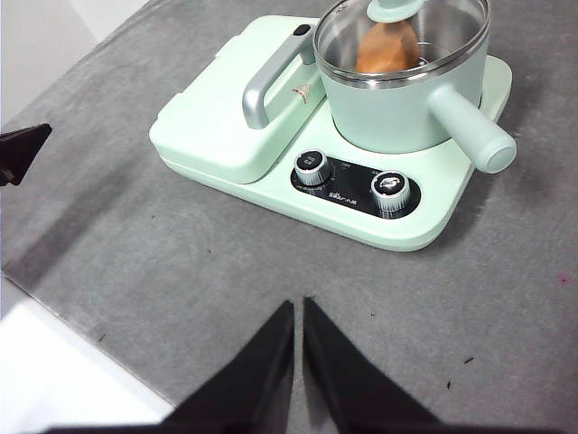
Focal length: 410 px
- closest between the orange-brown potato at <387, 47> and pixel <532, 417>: pixel <532, 417>
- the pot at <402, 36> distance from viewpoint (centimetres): 36.5
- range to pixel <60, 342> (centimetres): 44.8
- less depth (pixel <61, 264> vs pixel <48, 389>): pixel <48, 389>
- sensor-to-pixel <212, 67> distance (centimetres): 52.9
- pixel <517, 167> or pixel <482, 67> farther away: pixel <517, 167>
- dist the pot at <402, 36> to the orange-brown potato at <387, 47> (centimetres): 1.6
